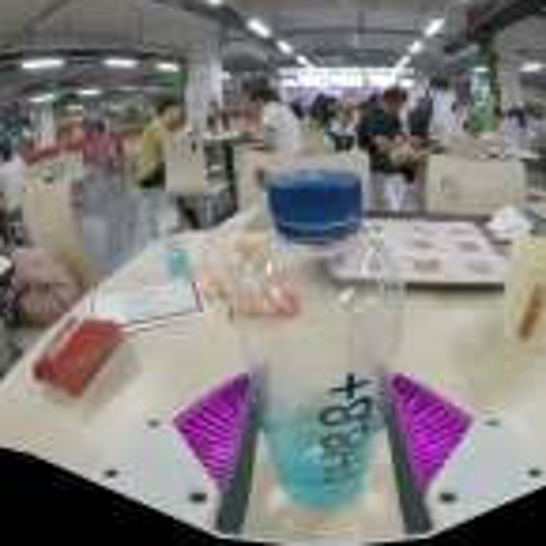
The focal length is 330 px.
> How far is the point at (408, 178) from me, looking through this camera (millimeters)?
Its depth is about 2395 millimeters.
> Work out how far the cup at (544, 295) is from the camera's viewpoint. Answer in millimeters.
Looks like 228 millimeters.
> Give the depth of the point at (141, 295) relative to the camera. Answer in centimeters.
Estimated at 44.9 centimeters.
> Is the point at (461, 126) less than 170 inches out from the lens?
Yep
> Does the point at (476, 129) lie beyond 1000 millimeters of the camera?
Yep
